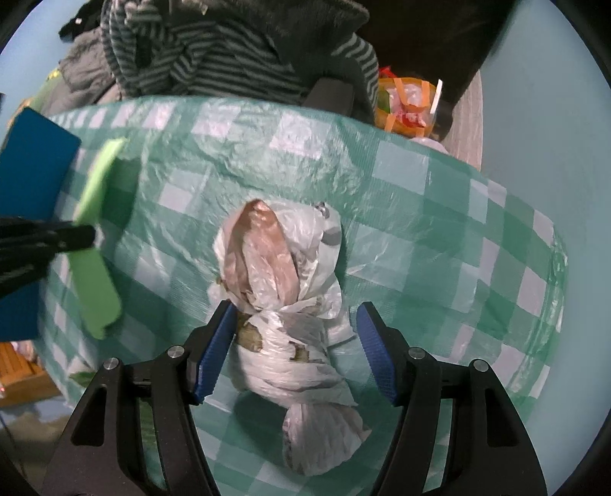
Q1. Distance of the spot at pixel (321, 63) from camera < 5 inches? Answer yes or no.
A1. no

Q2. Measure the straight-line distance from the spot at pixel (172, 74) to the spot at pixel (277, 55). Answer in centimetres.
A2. 23.8 centimetres

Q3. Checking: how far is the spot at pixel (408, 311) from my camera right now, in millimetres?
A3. 121 millimetres

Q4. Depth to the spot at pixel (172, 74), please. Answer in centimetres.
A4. 32.5 centimetres

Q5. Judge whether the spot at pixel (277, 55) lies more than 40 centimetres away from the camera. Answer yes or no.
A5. no

